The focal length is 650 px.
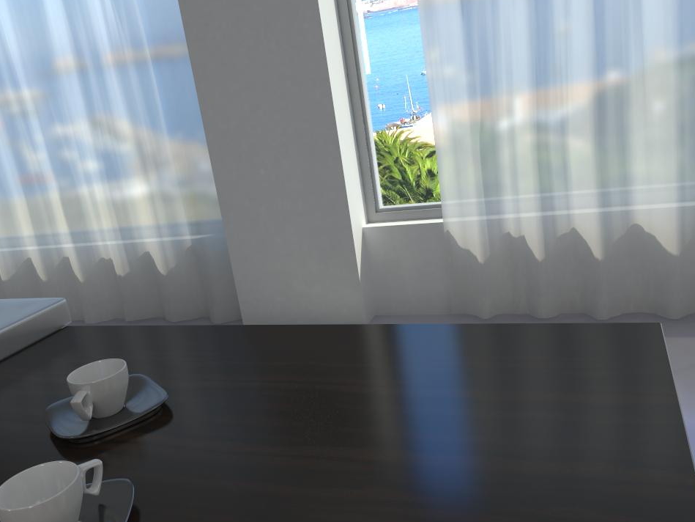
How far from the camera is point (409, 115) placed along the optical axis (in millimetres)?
3319

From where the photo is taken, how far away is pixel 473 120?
2990 mm

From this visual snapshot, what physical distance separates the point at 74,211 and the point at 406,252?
2.08 metres

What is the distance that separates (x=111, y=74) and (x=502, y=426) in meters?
3.50

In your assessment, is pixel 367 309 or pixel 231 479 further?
pixel 367 309

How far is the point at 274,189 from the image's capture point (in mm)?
3394

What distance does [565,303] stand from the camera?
3161mm

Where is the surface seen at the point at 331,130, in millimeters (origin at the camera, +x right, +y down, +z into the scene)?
(-80, -642, 3191)

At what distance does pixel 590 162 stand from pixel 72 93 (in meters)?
2.87

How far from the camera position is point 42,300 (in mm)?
1319

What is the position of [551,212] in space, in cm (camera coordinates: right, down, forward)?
(94, -23, 302)

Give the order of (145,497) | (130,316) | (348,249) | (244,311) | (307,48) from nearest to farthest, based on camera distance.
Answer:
(145,497) → (307,48) → (348,249) → (244,311) → (130,316)

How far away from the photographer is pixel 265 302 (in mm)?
3624

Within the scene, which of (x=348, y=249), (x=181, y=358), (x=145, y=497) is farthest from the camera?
(x=348, y=249)

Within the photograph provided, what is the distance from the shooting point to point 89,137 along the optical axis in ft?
12.3

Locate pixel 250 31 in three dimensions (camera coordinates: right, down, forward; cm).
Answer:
(-47, -113, 318)

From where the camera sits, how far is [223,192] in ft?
11.5

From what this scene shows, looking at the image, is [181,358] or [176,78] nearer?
[181,358]

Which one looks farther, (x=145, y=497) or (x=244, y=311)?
(x=244, y=311)

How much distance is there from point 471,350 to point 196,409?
0.39 metres

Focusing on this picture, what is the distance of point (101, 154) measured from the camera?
377cm

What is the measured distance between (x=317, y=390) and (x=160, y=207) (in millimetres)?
3100

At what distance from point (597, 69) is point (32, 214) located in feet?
11.0
